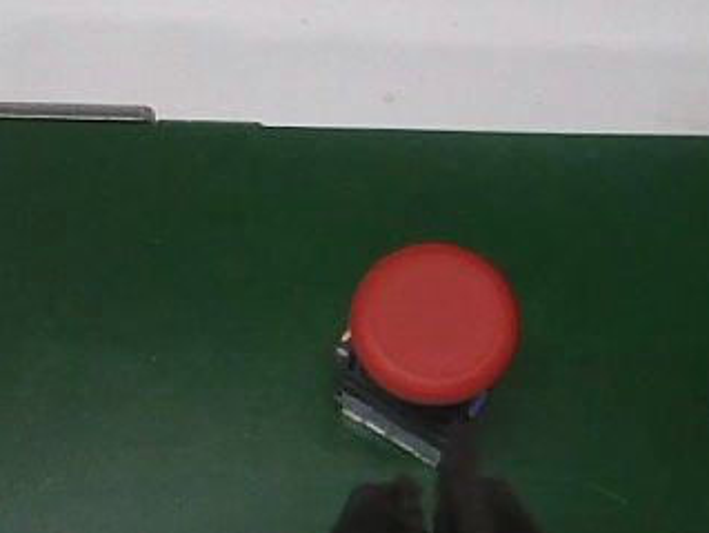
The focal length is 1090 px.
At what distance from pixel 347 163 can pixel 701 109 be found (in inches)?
6.58

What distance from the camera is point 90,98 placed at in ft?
1.384

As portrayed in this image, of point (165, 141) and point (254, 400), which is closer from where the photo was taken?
point (254, 400)

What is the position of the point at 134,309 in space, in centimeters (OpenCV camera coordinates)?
(-6.4, 1.3, 32.1)

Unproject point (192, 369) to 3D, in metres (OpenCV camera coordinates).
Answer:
(-0.046, 0.030, 0.314)

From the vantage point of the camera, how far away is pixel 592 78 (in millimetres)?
430

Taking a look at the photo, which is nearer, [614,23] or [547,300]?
[547,300]

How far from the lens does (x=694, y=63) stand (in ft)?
1.421

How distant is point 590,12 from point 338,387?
0.216m

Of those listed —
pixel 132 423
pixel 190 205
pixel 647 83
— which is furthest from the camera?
pixel 647 83

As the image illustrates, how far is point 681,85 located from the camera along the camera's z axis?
1.409 feet

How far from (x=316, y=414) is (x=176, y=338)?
46 mm

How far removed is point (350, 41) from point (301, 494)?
0.661 ft

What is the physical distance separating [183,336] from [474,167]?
0.102 meters

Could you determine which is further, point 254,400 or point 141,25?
point 141,25

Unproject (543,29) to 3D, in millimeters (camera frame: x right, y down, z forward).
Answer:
(76, -95, 438)

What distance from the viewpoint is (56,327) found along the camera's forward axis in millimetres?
319

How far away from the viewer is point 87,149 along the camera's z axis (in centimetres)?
33.8

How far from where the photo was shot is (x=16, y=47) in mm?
429

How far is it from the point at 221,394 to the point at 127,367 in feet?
0.091

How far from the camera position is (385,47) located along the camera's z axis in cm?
43.3

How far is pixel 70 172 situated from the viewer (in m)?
0.336

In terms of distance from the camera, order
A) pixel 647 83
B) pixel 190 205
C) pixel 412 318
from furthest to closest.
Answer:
pixel 647 83 → pixel 190 205 → pixel 412 318
